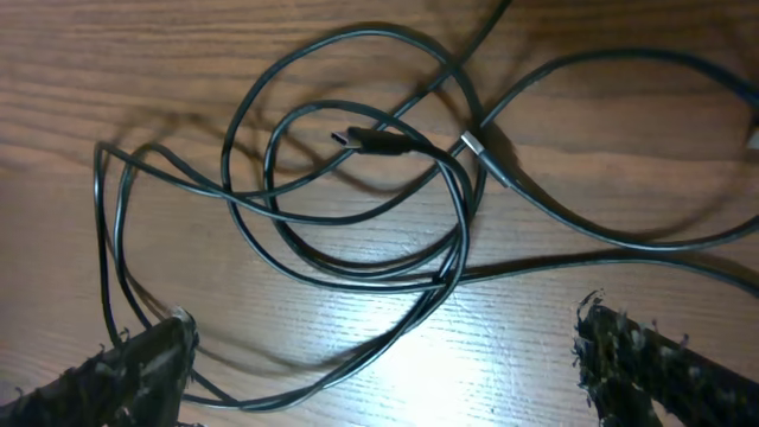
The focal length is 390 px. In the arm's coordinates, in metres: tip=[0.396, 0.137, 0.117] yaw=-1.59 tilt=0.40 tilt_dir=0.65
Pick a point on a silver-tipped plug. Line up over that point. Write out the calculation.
Silver-tipped plug: pixel (473, 146)
Where the gripper would land: (432, 250)
Error right in the image ≈ 0.020 m
Error up in the image ≈ 0.055 m
Image right, in the arm's axes = (cos(yaw), sin(yaw)) = (cos(-1.59), sin(-1.59)) = (-0.019, -1.000)
Image up, in the arm's axes = (-sin(yaw), cos(yaw)) = (1.000, -0.019)
Move = error right * image right + error up * image up = 0.020 * (-0.019, -1.000) + 0.055 * (1.000, -0.019) = (0.055, -0.021) m
Goal = tip + move = (0.396, 0.137) + (0.055, -0.021) = (0.451, 0.116) m
Length of the move = sqrt(0.055^2 + (-0.021)^2) = 0.059 m
Lined up before moving (within 0.02 m)? 0.059 >= 0.02, so no
